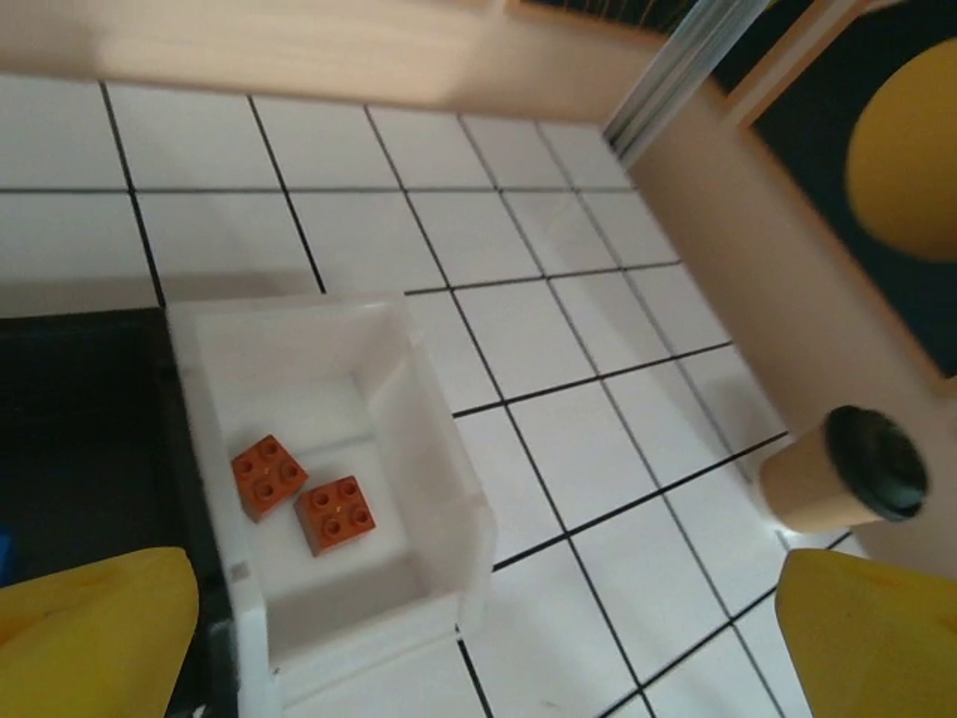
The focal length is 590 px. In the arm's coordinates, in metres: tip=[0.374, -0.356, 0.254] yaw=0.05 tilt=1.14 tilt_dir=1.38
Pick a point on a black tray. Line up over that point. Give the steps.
Black tray: pixel (77, 434)
Going straight down, the gripper lands at: (257, 698)
Error right in the picture ~ -0.103 m
Error up in the picture ~ 0.113 m
Picture right, in the arm's axes = (cos(yaw), sin(yaw)) = (cos(0.05), sin(0.05)) = (0.999, 0.050)
Picture up, in the arm's axes = (-sin(yaw), cos(yaw)) = (-0.050, 0.999)
Move = error right * picture right + error up * picture up = -0.103 * (0.999, 0.050) + 0.113 * (-0.050, 0.999) = (-0.109, 0.108) m
New position = tip + move = (0.374, -0.356) + (-0.109, 0.108) = (0.265, -0.248) m
Distance to move = sqrt((-0.109)**2 + 0.108**2) = 0.153 m
Already lined up (within 0.02 m)? 0.153 >= 0.02, so no
